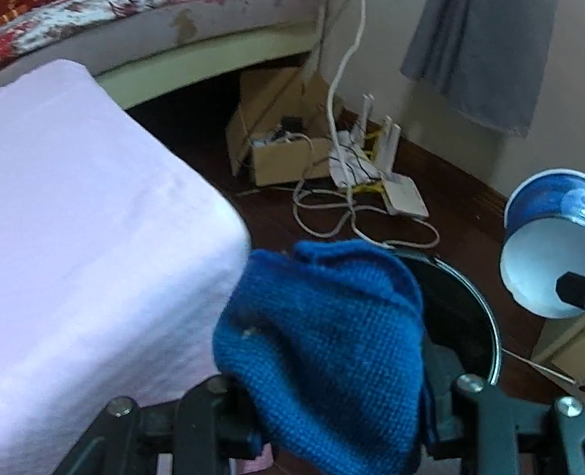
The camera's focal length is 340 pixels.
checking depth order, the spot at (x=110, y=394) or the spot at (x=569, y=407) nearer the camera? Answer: the spot at (x=569, y=407)
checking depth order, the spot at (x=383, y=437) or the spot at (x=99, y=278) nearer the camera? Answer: the spot at (x=383, y=437)
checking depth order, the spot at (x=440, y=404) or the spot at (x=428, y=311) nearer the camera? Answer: the spot at (x=440, y=404)
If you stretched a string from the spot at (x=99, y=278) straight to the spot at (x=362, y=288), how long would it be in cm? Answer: 13.0 centimeters
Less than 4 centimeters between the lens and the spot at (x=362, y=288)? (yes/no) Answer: no
